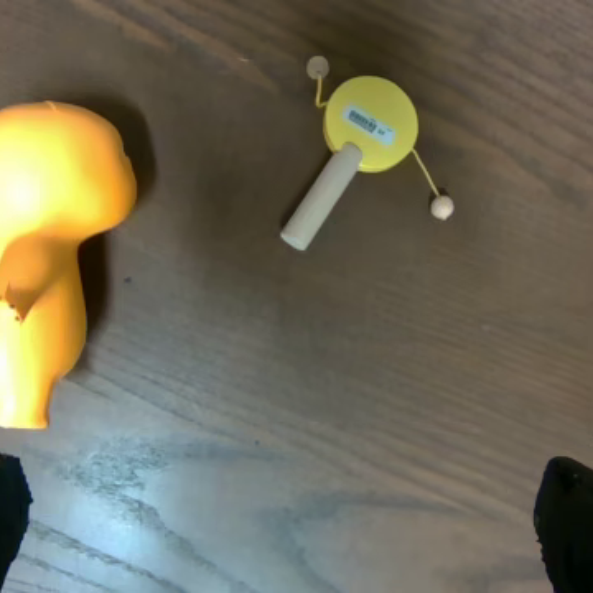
<question>If the yellow dinosaur swapped spots with whatever lies at the centre of the frame, would the centre item head left or right?</question>
<answer>left</answer>
<question>Does the left side of the frame lie nearer to the yellow dinosaur than the right side does?</question>
<answer>yes</answer>
